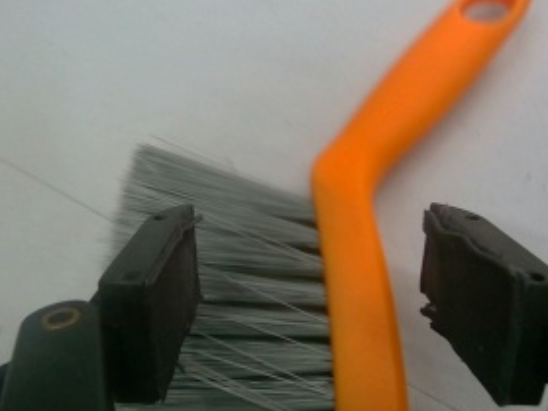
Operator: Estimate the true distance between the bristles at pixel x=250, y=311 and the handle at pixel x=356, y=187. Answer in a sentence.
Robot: I get 0.044 metres.
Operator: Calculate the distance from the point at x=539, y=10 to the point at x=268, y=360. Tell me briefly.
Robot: Around 0.165 metres.
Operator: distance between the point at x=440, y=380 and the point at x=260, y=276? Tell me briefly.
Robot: Estimated: 0.055 metres.
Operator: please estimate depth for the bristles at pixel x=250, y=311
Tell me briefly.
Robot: Somewhere near 0.109 metres.
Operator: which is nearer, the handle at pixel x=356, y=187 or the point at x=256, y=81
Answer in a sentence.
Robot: That would be the handle at pixel x=356, y=187.
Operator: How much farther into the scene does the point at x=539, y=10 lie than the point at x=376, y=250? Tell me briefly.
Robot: by 0.060 metres
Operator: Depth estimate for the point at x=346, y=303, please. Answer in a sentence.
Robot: It's roughly 0.099 metres from the lens.
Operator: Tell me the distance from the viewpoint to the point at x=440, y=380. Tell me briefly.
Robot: 0.112 metres from the camera.
